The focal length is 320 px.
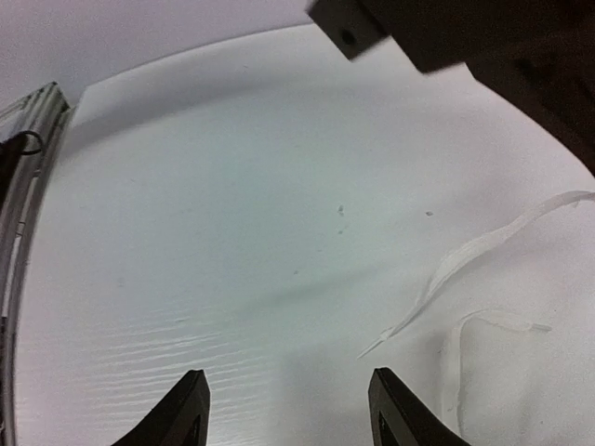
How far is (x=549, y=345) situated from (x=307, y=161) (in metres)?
0.220

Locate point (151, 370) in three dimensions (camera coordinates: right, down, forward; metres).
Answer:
(-0.085, 0.089, 0.167)

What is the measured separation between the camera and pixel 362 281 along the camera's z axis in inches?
7.39

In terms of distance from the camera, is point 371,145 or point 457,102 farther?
point 457,102

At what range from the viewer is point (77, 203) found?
0.250 meters

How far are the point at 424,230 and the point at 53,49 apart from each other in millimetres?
505

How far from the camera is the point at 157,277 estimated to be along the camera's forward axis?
202 millimetres

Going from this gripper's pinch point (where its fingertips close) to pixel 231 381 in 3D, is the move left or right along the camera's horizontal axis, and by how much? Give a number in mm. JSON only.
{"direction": "left", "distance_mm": 33}

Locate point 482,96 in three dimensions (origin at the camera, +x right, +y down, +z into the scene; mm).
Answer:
(203, -136, 280)

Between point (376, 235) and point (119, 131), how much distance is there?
28.0 cm

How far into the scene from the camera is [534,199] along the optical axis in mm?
206

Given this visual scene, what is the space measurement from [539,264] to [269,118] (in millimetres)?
253

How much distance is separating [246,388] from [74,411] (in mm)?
122

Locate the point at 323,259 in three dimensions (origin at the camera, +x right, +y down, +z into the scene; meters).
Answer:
(0.020, 0.023, 0.198)

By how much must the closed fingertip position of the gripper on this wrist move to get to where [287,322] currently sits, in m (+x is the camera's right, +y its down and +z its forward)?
(-0.001, 0.005, 0.085)

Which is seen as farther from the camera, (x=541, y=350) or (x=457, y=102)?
(x=457, y=102)

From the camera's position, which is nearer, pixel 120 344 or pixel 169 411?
pixel 169 411

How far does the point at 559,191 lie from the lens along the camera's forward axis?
0.207 meters

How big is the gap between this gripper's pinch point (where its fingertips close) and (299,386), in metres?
0.074

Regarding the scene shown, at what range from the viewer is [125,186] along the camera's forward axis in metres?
0.253

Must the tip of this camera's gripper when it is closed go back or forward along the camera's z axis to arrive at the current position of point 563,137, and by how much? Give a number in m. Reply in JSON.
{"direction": "back", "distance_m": 0.037}

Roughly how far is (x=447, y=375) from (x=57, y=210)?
34.0cm

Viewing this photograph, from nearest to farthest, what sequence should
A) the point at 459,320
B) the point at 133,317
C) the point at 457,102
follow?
1. the point at 459,320
2. the point at 133,317
3. the point at 457,102

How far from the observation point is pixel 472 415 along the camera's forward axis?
0.134m

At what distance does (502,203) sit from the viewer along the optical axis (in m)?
0.207

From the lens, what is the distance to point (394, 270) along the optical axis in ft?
0.619

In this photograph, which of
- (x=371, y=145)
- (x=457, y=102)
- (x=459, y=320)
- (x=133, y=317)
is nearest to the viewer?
(x=459, y=320)
